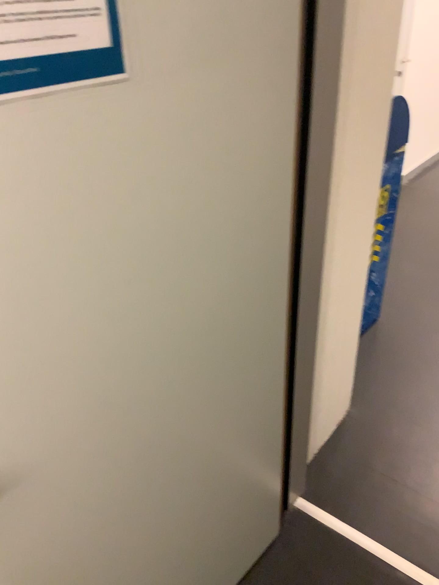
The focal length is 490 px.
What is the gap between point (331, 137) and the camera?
1018 millimetres

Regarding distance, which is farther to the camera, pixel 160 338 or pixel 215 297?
pixel 215 297

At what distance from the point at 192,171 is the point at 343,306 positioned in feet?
3.04

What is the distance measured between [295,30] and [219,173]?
0.90 feet

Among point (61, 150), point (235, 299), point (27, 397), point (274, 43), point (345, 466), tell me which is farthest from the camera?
point (345, 466)

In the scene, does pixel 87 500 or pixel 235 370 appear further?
pixel 235 370

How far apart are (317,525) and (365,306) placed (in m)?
0.98

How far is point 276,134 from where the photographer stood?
2.85 ft

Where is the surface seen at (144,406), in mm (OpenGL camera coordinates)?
(-123, -199, -802)

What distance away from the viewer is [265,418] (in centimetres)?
114

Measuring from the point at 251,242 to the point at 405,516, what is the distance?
116 centimetres

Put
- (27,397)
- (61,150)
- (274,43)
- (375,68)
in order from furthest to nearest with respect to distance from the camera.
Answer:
(375,68) > (274,43) > (27,397) > (61,150)

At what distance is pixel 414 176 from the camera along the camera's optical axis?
3326 mm

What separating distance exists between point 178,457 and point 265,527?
0.61 meters

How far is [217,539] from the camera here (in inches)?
46.0

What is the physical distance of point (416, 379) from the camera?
6.86 ft

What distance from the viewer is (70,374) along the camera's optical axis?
66cm

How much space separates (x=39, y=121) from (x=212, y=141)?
280mm

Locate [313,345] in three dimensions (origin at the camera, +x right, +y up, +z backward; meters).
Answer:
(0.25, -0.16, -1.28)

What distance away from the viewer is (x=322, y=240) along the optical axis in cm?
114

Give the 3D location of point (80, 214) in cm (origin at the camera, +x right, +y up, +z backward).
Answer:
(-17, 9, -60)

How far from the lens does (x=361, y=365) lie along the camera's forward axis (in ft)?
7.17

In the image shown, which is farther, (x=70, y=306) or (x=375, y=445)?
(x=375, y=445)
